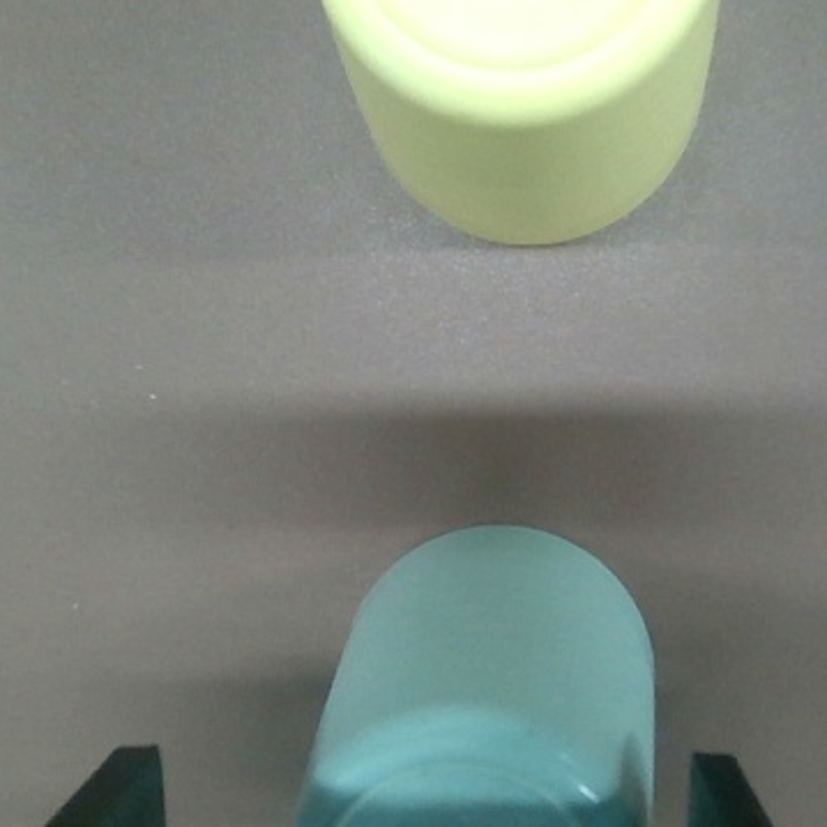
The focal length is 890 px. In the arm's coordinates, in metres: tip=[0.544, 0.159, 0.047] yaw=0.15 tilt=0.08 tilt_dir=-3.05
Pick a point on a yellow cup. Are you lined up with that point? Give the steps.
Yellow cup: pixel (526, 33)
Spot straight below the gripper: (435, 774)
Offset right in the image ≈ 0.018 m
Offset up in the image ≈ 0.119 m
Image right, in the arm's axes = (cos(yaw), sin(yaw)) = (cos(0.15), sin(0.15)) = (0.989, 0.149)
Image up, in the arm's axes = (-sin(yaw), cos(yaw)) = (-0.149, 0.989)
Move = offset right × image right + offset up × image up = 0.018 × (0.989, 0.149) + 0.119 × (-0.149, 0.989) = (0.000, 0.120) m
Target = tip + move = (0.544, 0.159) + (0.000, 0.120) = (0.544, 0.279) m
Distance to move = √(0.000² + 0.120²) = 0.120 m
Lined up (within 0.02 m)? 0.120 ≥ 0.02, so no
